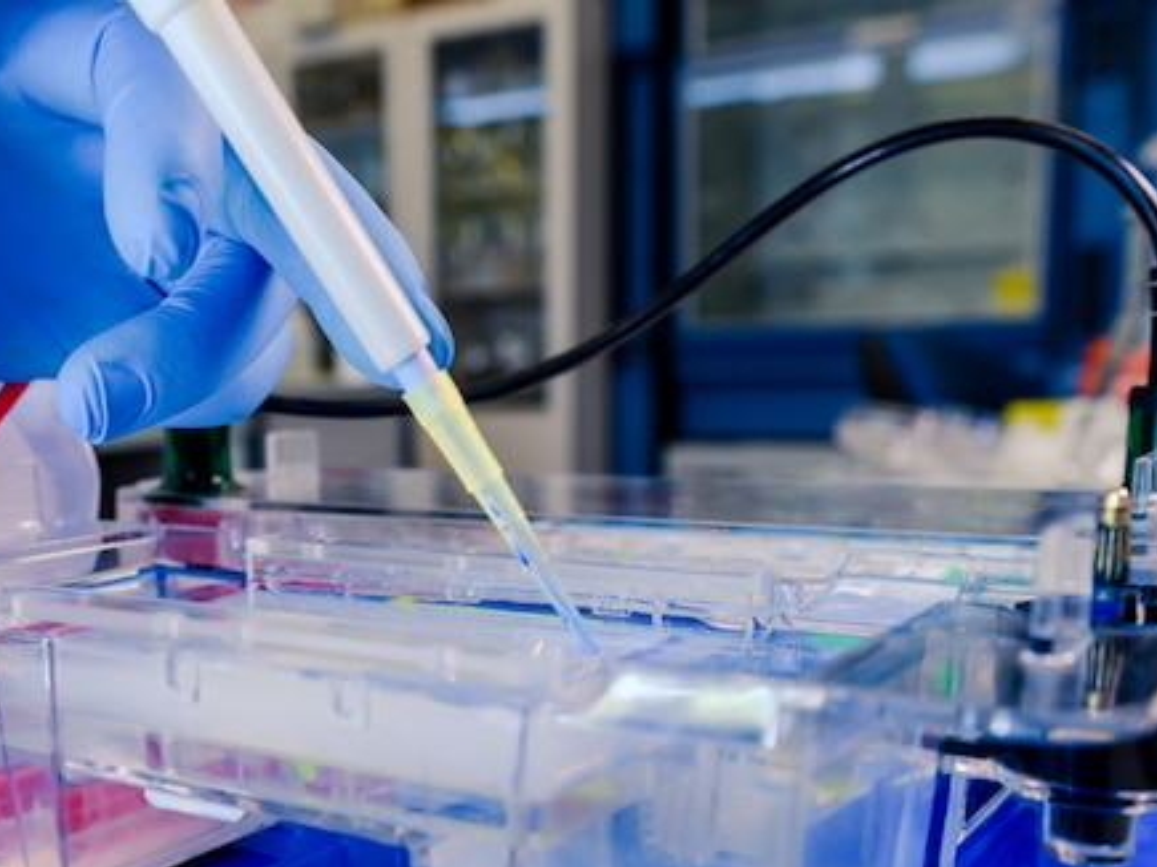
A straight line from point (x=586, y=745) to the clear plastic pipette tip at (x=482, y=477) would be five centimetres long.
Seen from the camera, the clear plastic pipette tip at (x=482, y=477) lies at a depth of twenty centimetres.
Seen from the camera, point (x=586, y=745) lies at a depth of sixteen centimetres.
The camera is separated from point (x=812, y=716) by fifteen centimetres.
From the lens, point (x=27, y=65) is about twenty-four centimetres away.
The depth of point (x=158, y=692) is eighteen centimetres.
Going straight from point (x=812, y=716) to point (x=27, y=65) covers seventeen centimetres.
